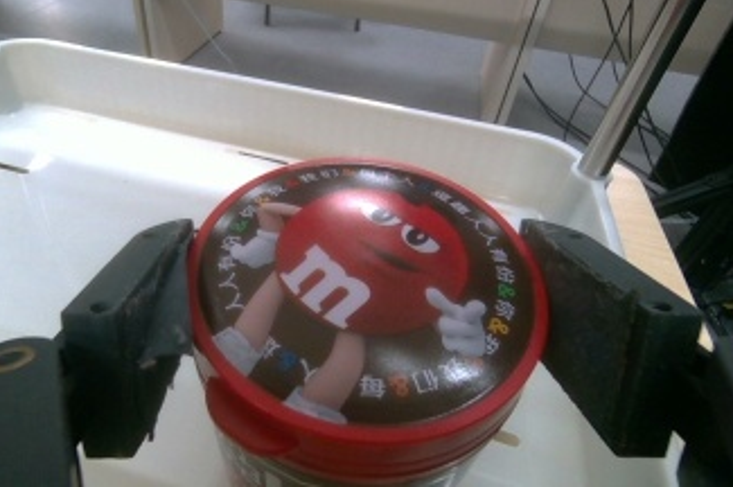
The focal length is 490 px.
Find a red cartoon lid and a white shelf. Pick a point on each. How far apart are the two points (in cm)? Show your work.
Red cartoon lid: at (368, 307), depth ≈ 7.6 cm
White shelf: at (3, 206), depth ≈ 22.3 cm
Gap in the image plane ≈ 15.1 cm
Depth gap = 22.3 - 7.6 = 14.7 cm
Straight-line distance = sqrt(gap in the image plane^2 + depth gap^2) = sqrt(15.1^2 + 14.7^2) = 21.1 cm
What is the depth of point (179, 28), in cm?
179.2
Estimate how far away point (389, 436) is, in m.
0.063
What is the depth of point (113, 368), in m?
0.065
